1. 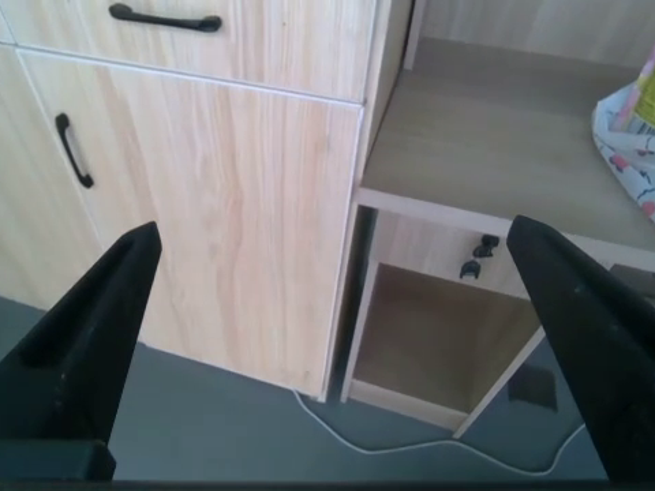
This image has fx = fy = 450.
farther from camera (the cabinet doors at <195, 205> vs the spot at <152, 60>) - The cabinet doors at <195, 205>.
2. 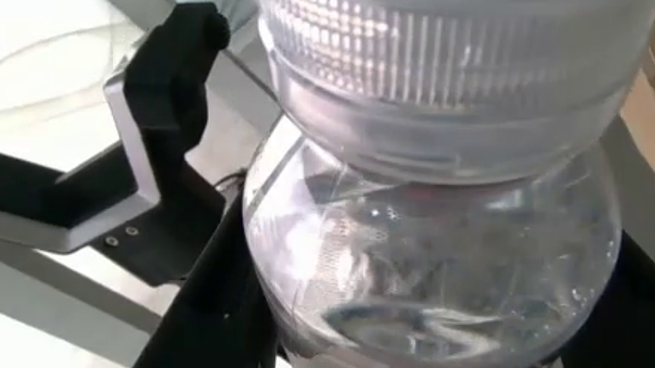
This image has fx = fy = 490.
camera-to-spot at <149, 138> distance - 28 cm.
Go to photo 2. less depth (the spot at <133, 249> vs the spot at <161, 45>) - The spot at <161, 45>.
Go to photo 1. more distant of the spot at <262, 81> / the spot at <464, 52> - The spot at <464, 52>.
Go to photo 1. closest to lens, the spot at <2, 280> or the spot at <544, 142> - The spot at <544, 142>.
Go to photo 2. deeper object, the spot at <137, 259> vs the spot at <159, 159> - The spot at <137, 259>.
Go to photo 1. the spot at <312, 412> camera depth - 103 cm.
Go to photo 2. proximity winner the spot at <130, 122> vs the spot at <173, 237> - The spot at <130, 122>.
